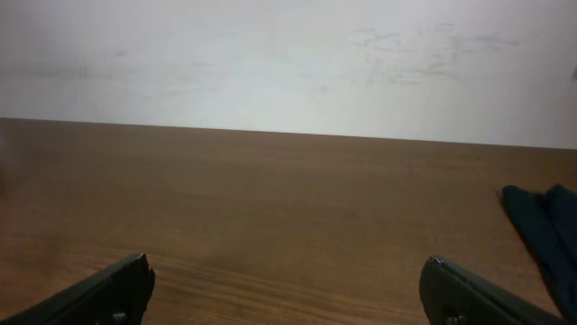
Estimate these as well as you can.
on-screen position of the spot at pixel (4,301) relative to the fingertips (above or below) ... Below.
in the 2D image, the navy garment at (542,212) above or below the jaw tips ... Above.
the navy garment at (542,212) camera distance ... 371 mm.
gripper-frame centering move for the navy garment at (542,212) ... 327 mm to the right, 142 mm down.
